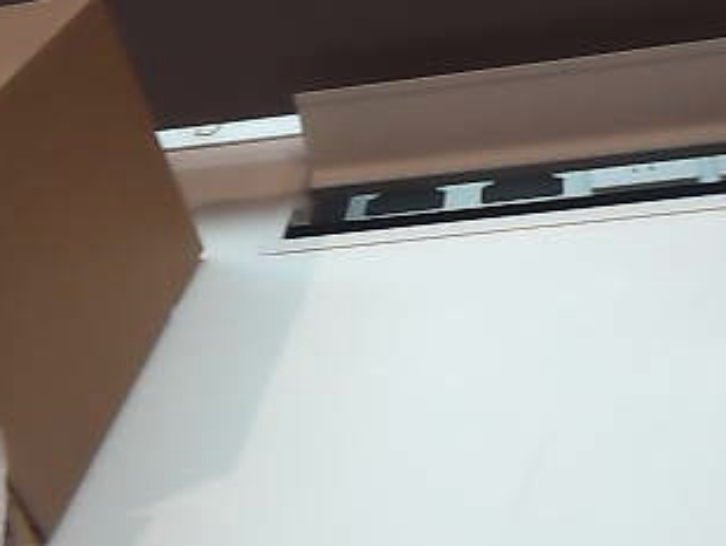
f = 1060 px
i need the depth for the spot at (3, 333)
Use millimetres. 483mm
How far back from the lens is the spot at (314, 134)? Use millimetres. 749mm
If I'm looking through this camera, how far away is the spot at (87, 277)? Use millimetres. 552mm
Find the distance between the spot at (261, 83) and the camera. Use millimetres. 775mm
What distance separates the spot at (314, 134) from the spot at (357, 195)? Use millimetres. 61mm
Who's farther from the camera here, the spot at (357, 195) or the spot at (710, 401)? The spot at (357, 195)
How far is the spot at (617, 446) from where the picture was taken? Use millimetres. 475mm
